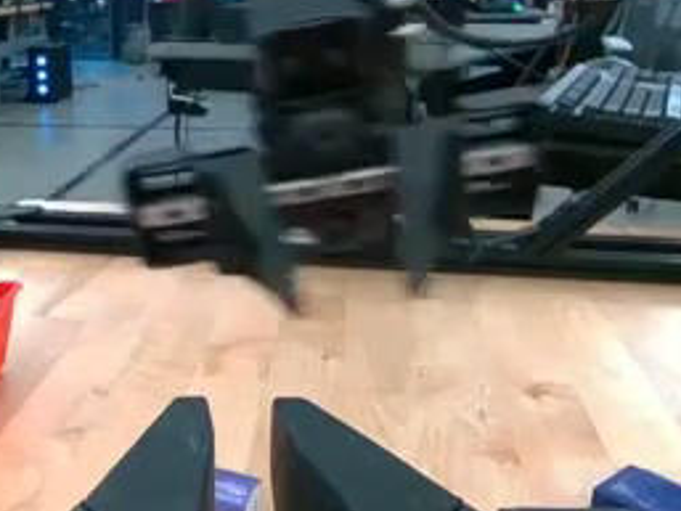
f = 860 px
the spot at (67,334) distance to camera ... 23.4 in
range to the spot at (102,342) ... 22.9 in
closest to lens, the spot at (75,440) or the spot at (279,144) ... The spot at (279,144)
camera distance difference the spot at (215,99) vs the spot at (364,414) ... 28.2 in
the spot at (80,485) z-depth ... 16.5 in
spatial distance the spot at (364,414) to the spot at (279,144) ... 7.9 in
